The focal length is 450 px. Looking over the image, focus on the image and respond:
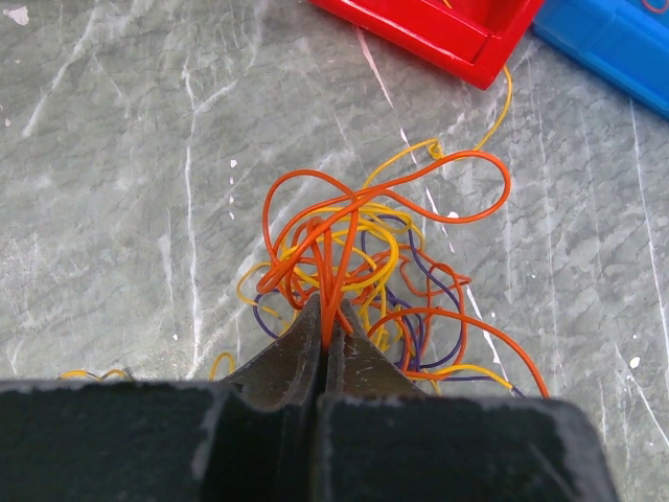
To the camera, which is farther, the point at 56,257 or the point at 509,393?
the point at 509,393

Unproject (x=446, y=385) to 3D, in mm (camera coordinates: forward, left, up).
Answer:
(241, -61, -73)

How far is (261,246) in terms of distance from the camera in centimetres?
24.0

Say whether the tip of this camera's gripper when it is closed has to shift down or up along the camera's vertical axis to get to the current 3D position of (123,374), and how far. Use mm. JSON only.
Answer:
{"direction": "down", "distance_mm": 40}

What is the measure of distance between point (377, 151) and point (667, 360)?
0.22 meters

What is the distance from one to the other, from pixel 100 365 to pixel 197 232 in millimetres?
77

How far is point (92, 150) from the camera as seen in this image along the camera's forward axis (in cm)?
23.5

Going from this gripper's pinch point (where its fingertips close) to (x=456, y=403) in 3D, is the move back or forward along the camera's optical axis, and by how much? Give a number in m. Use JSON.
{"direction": "back", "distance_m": 0.116}

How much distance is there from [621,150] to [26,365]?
367mm

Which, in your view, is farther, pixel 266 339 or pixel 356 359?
pixel 266 339

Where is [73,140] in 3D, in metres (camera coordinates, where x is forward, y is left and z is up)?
(0.234, 0.133, 0.056)

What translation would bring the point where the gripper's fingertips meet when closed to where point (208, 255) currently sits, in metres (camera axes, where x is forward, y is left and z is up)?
(0.084, 0.064, 0.016)

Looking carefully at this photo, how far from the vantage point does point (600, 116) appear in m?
0.30

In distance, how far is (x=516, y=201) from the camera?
0.898 feet

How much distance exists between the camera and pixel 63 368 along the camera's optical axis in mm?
211

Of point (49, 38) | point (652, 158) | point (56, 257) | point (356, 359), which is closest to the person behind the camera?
point (356, 359)

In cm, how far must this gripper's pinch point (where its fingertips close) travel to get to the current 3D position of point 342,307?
1.9

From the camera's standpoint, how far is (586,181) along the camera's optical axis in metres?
0.29

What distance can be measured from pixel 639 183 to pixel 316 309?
27.5 centimetres

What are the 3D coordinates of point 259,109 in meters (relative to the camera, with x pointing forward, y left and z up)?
(0.257, 0.042, 0.080)

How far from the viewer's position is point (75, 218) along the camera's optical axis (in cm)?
22.6

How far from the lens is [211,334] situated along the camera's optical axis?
22.5 cm

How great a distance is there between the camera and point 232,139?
0.820ft

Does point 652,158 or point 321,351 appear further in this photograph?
point 652,158

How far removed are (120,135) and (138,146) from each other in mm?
11

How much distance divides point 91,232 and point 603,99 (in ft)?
1.08

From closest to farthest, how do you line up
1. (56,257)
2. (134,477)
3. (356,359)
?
(134,477), (356,359), (56,257)
